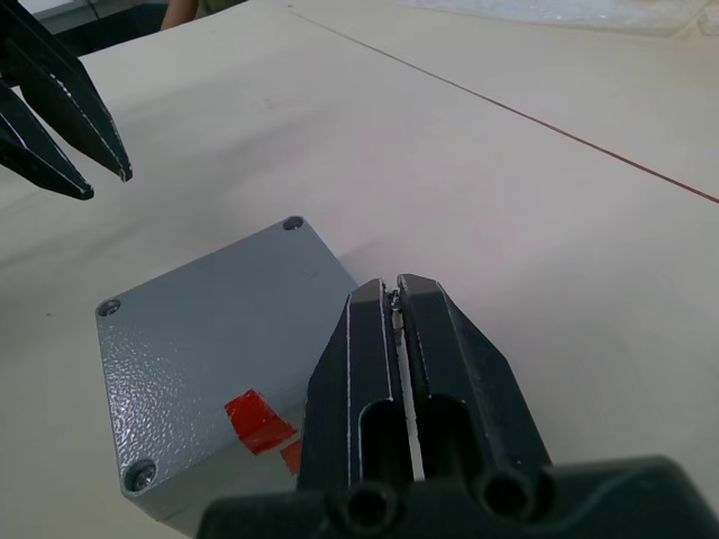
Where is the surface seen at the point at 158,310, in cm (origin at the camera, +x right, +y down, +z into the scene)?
(-5.9, 1.3, 12.9)

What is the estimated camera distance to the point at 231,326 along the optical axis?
12.1 cm

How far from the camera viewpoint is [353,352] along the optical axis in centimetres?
7.4

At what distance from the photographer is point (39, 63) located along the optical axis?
0.15 metres

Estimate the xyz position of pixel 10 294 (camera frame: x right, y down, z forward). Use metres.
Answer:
(-0.186, 0.015, 0.230)

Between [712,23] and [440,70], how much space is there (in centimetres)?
20.6

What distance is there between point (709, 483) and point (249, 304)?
6.25 inches

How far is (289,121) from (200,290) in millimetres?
246

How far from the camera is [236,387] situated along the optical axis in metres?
0.11

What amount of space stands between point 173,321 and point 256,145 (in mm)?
224

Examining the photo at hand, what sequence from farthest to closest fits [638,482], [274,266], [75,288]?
[75,288] > [274,266] > [638,482]

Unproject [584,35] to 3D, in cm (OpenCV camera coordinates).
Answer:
(22.0, -22.7, 42.3)

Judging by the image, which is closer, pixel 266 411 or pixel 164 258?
pixel 266 411

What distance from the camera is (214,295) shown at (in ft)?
0.43

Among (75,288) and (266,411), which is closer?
(266,411)

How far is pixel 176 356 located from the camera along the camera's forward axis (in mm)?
115

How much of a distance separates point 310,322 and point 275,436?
0.099 ft

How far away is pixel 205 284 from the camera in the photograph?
134 mm

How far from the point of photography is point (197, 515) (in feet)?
0.34

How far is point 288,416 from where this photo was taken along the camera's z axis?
104 mm

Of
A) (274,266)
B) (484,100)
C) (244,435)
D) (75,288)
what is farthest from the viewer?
(484,100)

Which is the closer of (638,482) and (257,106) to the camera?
(638,482)

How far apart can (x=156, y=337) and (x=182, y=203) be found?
0.17m
